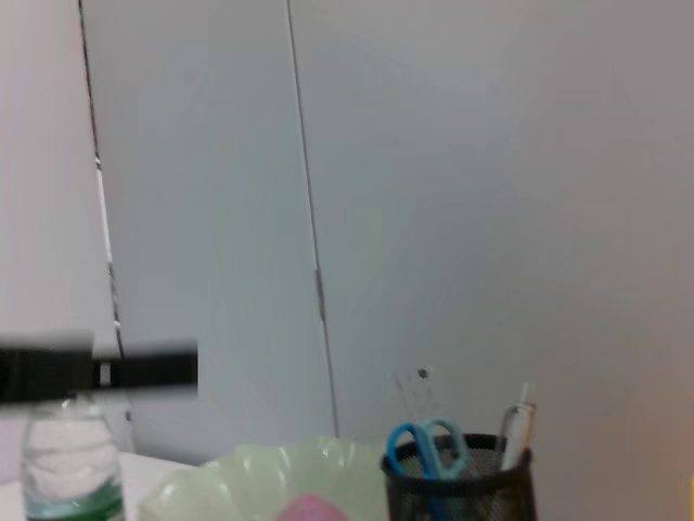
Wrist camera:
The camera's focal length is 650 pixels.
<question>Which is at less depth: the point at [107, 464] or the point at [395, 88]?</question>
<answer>point at [107, 464]</answer>
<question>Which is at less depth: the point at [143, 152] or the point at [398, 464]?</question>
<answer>point at [398, 464]</answer>
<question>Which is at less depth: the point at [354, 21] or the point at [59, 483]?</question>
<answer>point at [59, 483]</answer>
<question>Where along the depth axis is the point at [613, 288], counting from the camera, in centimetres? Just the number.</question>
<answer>43.6</answer>
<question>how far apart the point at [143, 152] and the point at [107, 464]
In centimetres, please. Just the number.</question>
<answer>48.7</answer>
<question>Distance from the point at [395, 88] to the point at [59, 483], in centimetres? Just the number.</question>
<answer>37.4</answer>
